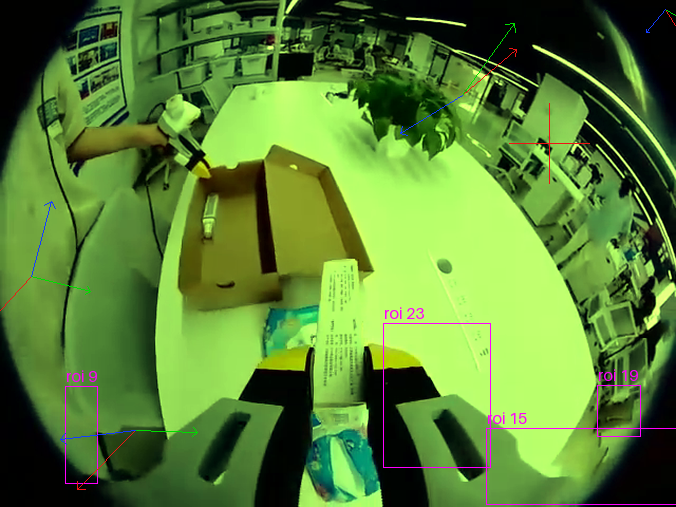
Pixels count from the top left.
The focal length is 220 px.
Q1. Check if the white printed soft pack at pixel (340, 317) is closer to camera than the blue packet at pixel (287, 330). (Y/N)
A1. Y.

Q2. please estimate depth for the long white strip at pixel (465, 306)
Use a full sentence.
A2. The depth of the long white strip at pixel (465, 306) is 15.7 in.

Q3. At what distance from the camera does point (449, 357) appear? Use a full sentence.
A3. The camera is separated from point (449, 357) by 13.1 in.

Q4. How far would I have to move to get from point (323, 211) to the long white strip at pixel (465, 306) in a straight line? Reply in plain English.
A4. Straight-line distance, point (323, 211) to the long white strip at pixel (465, 306): 14.2 in.

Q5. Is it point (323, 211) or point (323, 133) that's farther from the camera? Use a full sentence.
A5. For point (323, 211) versus point (323, 133), the deeper object is point (323, 133).

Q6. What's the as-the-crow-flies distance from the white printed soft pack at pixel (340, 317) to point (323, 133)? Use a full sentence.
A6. The distance separating the white printed soft pack at pixel (340, 317) and point (323, 133) is roughly 30.4 in.

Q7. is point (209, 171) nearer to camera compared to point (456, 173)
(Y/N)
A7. Y.

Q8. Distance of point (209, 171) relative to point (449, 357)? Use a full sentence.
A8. From point (449, 357) to point (209, 171) it is 24.1 in.

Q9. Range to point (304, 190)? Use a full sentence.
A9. From the viewpoint of this photo, point (304, 190) is 18.3 in away.

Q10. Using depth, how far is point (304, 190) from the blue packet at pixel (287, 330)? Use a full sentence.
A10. The distance of point (304, 190) from the blue packet at pixel (287, 330) is about 11.6 in.

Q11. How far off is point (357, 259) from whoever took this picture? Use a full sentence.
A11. The distance between the lens and point (357, 259) is 15.7 in.

